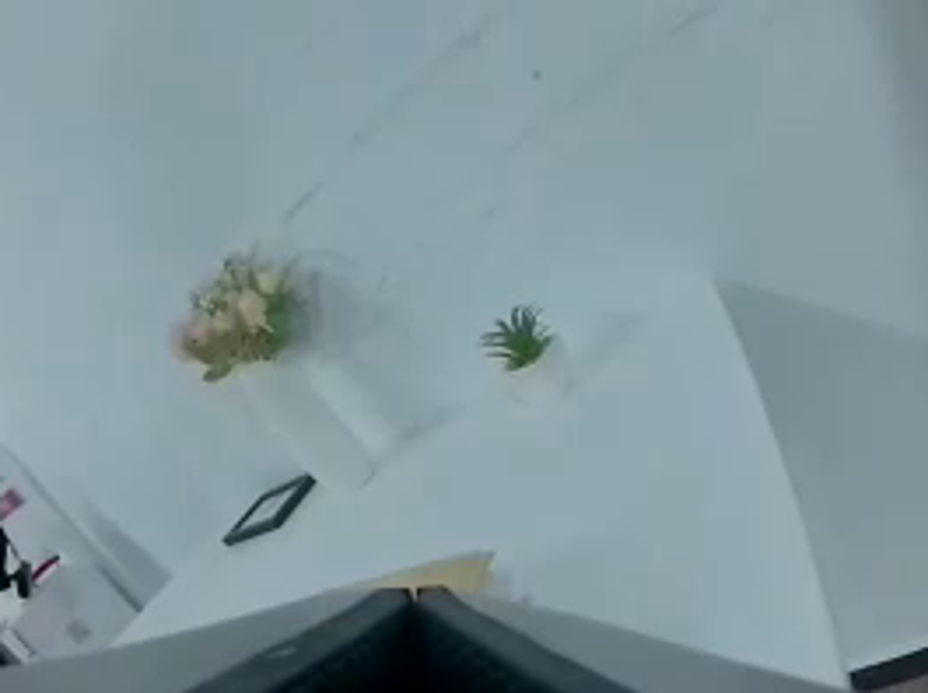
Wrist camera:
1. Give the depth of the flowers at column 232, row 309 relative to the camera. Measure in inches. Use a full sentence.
From the viewpoint of this photo, the flowers at column 232, row 309 is 22.9 inches away.
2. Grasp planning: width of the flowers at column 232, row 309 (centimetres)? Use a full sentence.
The span of the flowers at column 232, row 309 from edge to edge is 16.6 centimetres.
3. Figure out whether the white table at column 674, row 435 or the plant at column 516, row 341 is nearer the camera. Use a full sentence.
Comparing how far the plant at column 516, row 341 and the white table at column 674, row 435 are from the camera, the nearer is the white table.
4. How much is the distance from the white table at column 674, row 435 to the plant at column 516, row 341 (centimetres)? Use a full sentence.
A straight line from the white table at column 674, row 435 to the plant at column 516, row 341 would be 18.9 centimetres long.
